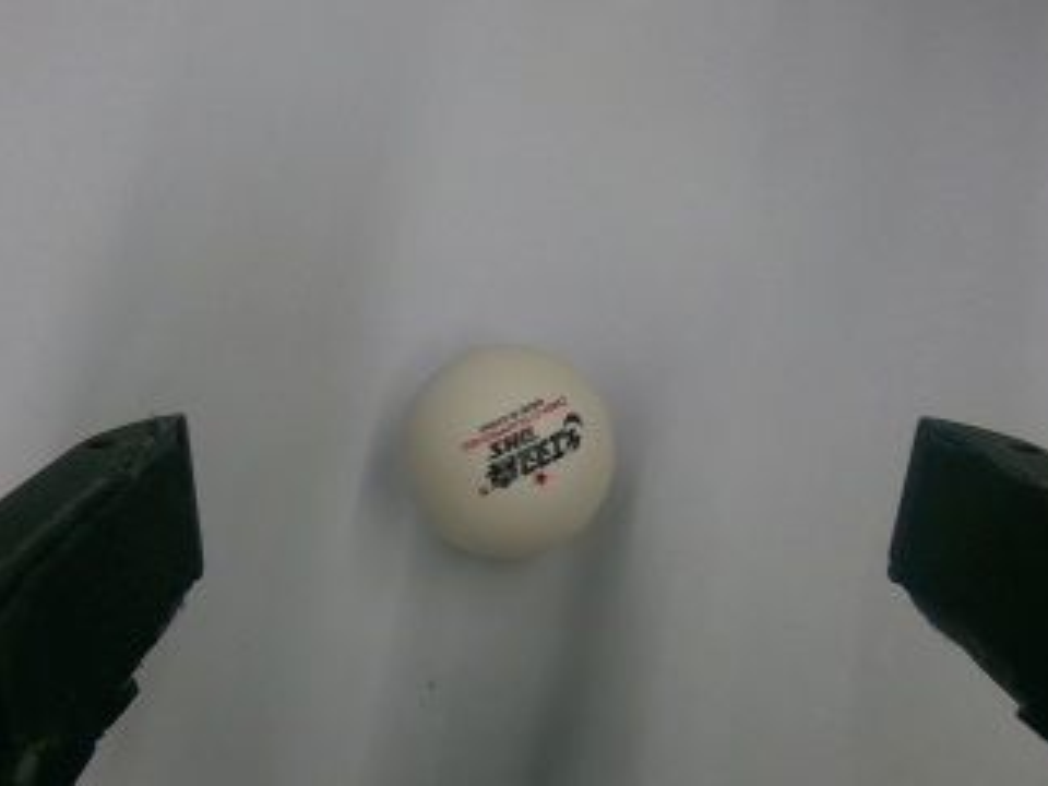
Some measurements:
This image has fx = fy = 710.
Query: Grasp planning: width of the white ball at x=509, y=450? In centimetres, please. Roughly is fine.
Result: 4cm.
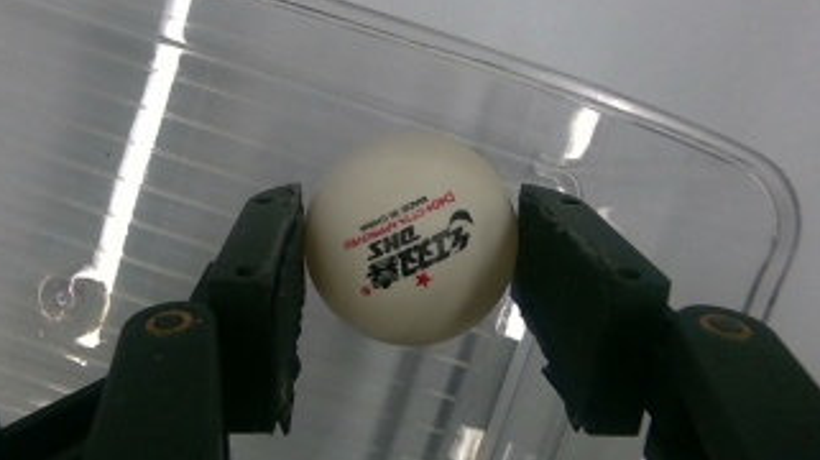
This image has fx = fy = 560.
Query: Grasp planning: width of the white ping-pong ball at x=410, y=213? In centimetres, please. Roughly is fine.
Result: 3cm.
